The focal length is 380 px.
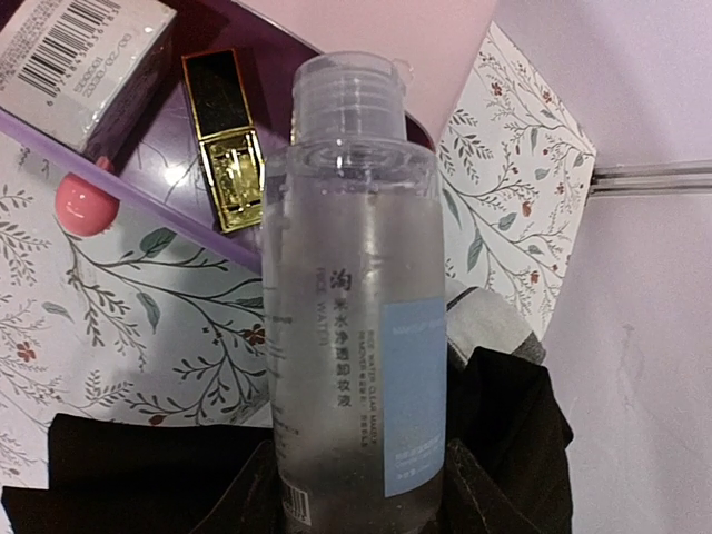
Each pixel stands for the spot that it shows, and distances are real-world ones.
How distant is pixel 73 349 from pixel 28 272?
59 millimetres

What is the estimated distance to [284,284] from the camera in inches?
2.78

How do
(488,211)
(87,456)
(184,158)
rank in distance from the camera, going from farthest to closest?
1. (488,211)
2. (184,158)
3. (87,456)

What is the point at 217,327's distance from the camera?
238 millimetres

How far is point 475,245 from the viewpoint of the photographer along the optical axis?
335 millimetres

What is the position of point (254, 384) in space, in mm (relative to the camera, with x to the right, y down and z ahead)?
(-73, 84, 252)

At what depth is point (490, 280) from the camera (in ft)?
1.14

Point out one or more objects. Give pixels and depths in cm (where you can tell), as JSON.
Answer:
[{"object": "barcoded box", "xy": [67, 61], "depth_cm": 8.3}, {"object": "clear bottle", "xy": [350, 300]}, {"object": "gold-and-black case", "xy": [229, 156], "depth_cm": 13.5}]

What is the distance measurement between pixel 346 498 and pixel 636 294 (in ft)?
1.52

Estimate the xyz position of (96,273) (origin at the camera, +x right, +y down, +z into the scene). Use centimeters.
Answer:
(-16.4, 0.5, 19.9)

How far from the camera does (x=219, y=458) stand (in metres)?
0.11

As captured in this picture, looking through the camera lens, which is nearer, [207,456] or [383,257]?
[383,257]

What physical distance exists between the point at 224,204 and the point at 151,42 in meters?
0.07

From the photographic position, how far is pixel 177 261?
22.4 centimetres

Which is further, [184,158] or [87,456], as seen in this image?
[184,158]

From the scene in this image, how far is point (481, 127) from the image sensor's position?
1.081ft

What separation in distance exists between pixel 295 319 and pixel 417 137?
85 millimetres

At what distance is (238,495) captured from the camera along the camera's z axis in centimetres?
6.6
